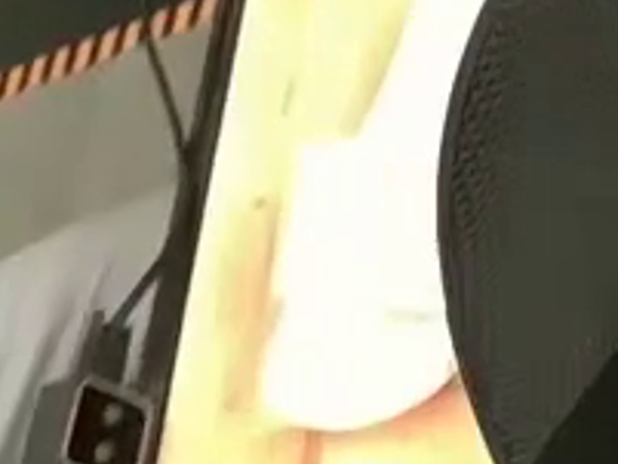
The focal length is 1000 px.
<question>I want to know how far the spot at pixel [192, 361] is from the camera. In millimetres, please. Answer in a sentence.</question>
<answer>It's about 544 mm away.</answer>
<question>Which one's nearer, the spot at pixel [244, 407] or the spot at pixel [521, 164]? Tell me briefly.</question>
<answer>Going with the spot at pixel [521, 164].</answer>
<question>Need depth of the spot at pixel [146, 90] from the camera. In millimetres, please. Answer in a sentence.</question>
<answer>I'd estimate 2156 mm.</answer>
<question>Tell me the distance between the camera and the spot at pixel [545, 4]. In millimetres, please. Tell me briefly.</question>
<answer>142 mm from the camera.</answer>
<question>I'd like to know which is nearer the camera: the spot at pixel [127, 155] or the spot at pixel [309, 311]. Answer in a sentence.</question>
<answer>I'd say the spot at pixel [309, 311].</answer>
